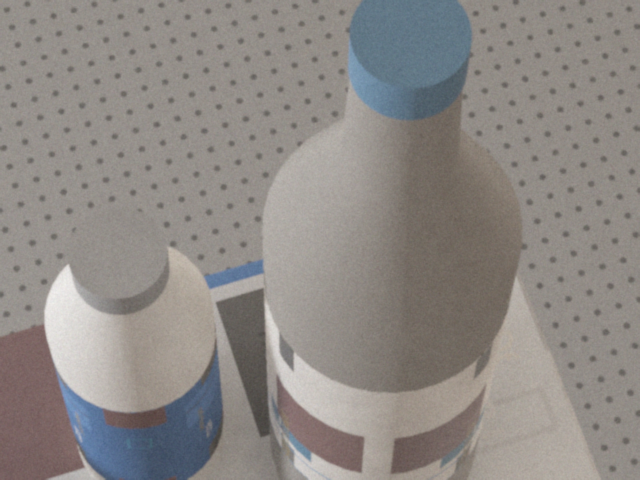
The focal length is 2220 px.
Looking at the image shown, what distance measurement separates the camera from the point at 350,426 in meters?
0.697

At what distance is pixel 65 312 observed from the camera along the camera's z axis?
693 millimetres

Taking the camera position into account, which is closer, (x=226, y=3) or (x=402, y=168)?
(x=402, y=168)

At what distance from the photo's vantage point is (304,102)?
6.286ft

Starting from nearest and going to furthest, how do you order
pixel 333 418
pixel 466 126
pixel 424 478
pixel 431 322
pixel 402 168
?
pixel 402 168 < pixel 431 322 < pixel 333 418 < pixel 424 478 < pixel 466 126

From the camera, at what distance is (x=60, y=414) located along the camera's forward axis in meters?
0.820

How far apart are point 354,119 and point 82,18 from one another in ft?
4.610

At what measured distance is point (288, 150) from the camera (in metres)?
1.897

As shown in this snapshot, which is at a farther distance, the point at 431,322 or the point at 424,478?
the point at 424,478

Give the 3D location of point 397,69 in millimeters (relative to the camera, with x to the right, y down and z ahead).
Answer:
(19, -41, 538)

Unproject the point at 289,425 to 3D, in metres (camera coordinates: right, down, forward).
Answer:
(-0.010, 0.062, 0.738)

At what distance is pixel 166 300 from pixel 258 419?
145mm

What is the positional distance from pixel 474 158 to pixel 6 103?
4.394 feet

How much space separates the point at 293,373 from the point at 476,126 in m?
1.237

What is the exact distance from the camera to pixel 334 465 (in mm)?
738

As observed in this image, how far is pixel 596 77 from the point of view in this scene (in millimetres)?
1928

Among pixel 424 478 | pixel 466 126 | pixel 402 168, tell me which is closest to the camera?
pixel 402 168

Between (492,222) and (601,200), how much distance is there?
1.271 metres

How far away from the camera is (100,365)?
69.4 centimetres

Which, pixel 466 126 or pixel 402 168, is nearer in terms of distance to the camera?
pixel 402 168

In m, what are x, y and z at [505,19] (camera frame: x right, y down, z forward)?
(0.163, -0.194, 1.951)

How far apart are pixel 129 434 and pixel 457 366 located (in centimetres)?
13.1

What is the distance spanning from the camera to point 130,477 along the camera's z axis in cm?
77.9
